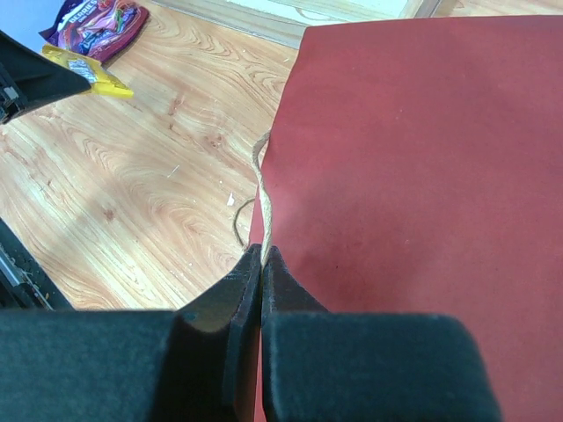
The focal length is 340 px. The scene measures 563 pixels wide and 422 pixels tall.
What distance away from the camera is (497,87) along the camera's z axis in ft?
0.655

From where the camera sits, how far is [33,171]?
510mm

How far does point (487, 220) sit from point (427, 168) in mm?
40

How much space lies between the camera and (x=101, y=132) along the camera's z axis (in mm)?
490

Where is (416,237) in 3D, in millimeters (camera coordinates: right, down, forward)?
(71, 15, 177)

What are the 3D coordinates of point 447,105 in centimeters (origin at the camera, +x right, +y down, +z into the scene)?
(9.9, -6.0, 20.0)

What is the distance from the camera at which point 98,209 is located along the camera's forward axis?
0.455 meters

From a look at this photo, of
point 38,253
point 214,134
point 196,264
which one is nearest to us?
point 196,264

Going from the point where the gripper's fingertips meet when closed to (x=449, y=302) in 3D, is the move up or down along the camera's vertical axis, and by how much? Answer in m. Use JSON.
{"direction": "down", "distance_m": 0.026}

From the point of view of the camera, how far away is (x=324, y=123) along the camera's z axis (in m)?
0.205

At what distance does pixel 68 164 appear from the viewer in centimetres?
49.3

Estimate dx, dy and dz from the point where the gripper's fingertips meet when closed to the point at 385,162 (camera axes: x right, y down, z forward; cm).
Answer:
(6.6, -4.6, 4.3)

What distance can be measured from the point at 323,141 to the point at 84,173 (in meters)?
0.410

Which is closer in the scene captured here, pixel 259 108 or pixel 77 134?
pixel 259 108

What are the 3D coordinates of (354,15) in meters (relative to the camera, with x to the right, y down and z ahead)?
(0.091, -0.234, 0.411)

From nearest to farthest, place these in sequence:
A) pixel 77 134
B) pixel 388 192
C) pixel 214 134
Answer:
pixel 388 192 < pixel 214 134 < pixel 77 134

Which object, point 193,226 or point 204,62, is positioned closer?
point 193,226

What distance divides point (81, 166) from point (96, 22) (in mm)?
230

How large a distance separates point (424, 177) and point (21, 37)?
2.363ft

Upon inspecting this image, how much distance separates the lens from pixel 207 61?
0.466 metres

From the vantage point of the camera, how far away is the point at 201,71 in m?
0.464

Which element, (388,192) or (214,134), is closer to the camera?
(388,192)

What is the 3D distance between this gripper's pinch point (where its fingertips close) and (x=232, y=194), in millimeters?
259

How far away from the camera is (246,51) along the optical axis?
45.0 centimetres

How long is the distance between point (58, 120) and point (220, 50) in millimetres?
279

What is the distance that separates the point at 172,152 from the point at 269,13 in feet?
0.670

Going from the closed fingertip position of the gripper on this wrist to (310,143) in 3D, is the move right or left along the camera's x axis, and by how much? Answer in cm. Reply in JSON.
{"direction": "right", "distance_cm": 2.5}
